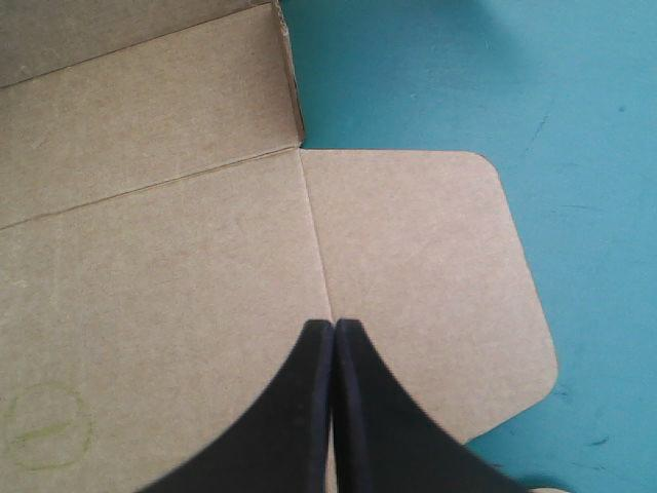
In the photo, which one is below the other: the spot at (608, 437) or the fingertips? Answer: The spot at (608, 437).
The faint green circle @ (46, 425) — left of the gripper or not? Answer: Yes.
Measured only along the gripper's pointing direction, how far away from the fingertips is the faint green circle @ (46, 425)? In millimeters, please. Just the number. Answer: 105
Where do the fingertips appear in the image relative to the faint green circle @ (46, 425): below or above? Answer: Above.
